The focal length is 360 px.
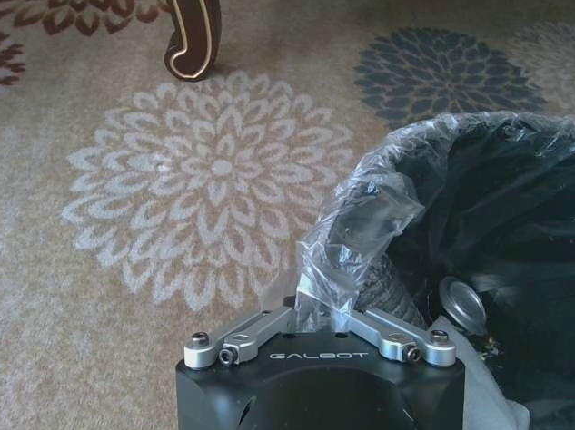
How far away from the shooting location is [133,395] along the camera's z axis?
396 millimetres

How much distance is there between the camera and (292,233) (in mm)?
515

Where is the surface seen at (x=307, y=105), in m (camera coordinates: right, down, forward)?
(0.036, -0.196, 0.644)

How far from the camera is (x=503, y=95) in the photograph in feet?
2.30

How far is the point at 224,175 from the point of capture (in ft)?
1.82

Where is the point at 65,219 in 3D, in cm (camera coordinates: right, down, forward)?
(-30.8, 0.6, 49.6)

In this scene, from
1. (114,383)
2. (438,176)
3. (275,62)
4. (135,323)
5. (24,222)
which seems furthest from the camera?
(275,62)

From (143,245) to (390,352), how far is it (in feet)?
1.44

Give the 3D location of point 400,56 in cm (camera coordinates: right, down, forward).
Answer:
(23.2, -32.6, 73.6)

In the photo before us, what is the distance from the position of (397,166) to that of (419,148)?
16 mm

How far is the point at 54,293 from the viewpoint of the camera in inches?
17.49

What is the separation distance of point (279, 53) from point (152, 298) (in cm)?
52.2

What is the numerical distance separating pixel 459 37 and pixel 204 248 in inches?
28.33

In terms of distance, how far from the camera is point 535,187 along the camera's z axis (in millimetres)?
212

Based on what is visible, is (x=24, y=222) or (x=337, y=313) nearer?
(x=337, y=313)

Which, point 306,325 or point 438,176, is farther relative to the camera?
point 438,176

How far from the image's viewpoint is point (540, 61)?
0.77 meters

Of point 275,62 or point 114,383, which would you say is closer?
point 114,383

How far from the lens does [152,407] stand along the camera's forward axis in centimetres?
39.2

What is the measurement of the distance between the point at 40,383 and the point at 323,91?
1.986 ft

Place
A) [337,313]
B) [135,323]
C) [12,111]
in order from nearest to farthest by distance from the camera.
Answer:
[337,313] < [135,323] < [12,111]

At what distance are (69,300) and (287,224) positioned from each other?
0.977 ft

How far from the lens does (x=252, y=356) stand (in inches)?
4.77
